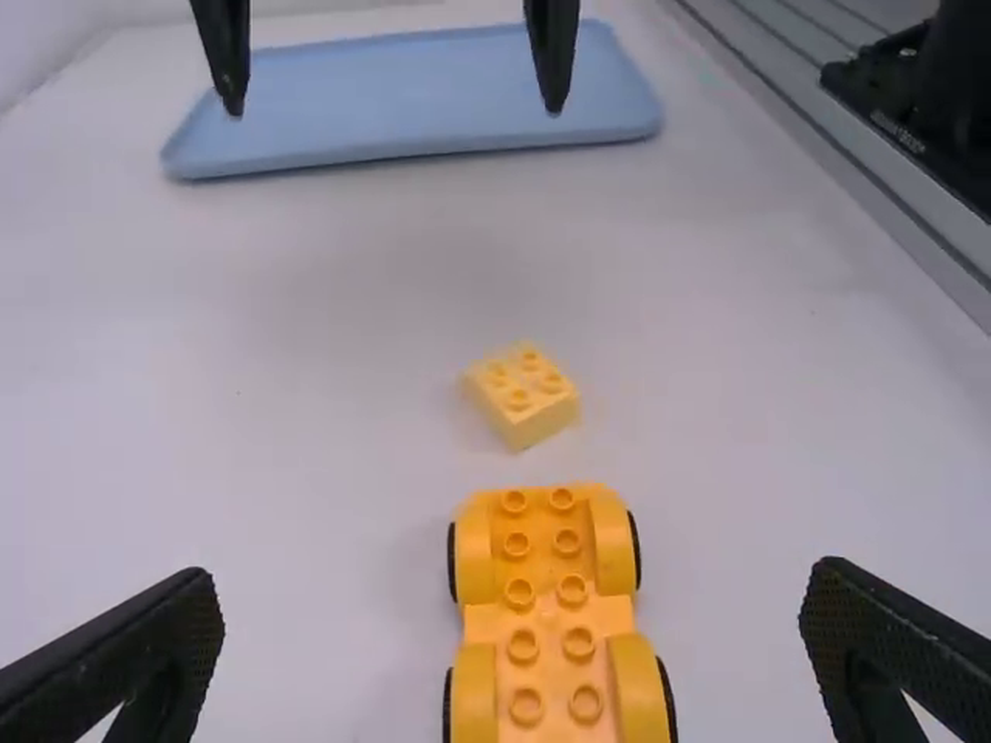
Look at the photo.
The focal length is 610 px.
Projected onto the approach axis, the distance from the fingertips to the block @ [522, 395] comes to 15.1 cm.
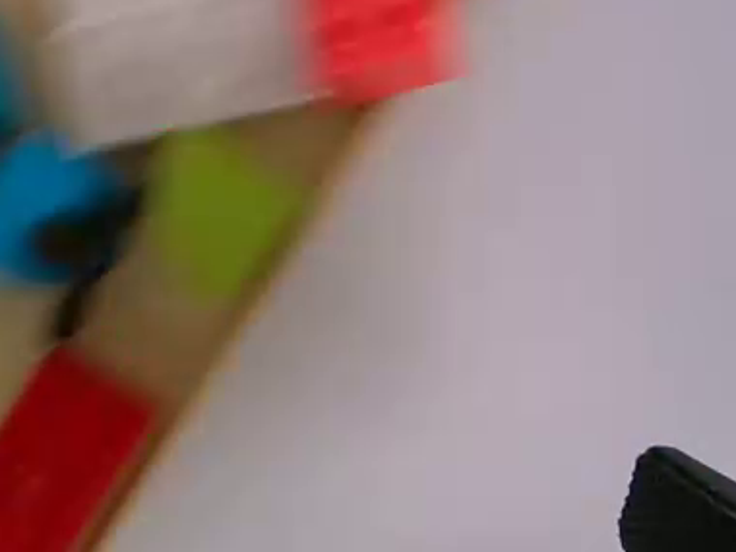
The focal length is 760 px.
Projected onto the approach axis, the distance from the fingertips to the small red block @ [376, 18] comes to 11.1 cm.
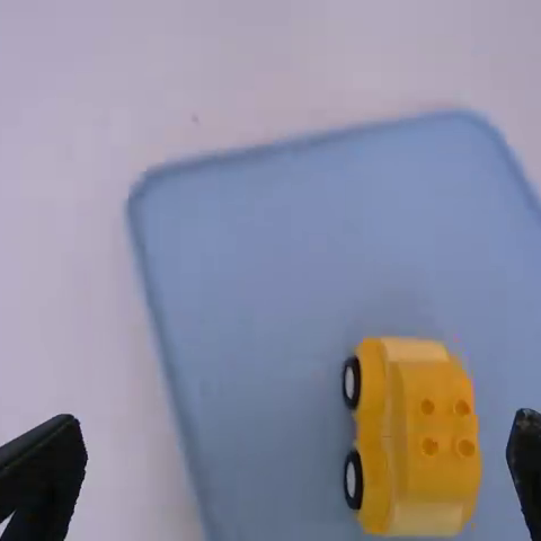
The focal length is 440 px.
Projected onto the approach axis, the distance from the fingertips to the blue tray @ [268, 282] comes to 15.7 cm.
